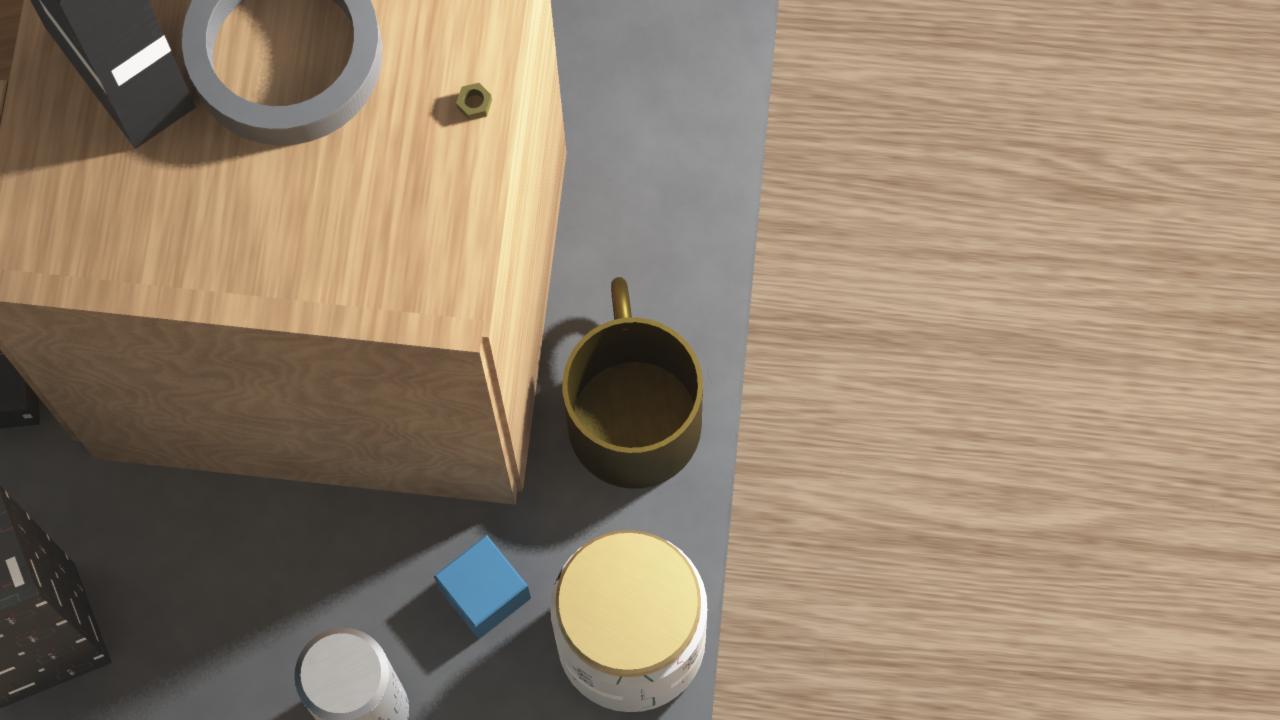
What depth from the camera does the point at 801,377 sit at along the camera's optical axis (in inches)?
101.57

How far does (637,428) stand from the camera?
177.3 centimetres

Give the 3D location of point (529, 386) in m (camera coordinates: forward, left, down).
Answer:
(1.732, 0.067, 0.016)

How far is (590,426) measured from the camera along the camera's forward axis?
1773mm

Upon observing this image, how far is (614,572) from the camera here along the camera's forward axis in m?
1.629

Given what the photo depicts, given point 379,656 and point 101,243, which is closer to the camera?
point 101,243

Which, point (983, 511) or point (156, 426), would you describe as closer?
point (156, 426)

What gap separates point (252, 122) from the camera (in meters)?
1.454

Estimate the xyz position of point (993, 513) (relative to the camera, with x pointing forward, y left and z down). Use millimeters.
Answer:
(2543, -313, 136)

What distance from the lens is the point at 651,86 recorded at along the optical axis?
184.0 centimetres

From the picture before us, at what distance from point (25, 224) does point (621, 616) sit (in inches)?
15.84

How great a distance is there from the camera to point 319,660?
160.3 cm

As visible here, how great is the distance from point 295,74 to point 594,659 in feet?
1.226

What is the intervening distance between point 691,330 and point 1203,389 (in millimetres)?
912

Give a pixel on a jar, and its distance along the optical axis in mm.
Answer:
(629, 620), 1621 mm

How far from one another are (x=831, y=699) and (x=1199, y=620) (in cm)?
33.0

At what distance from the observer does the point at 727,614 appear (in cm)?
252.1

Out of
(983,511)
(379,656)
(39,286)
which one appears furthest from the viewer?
(983,511)
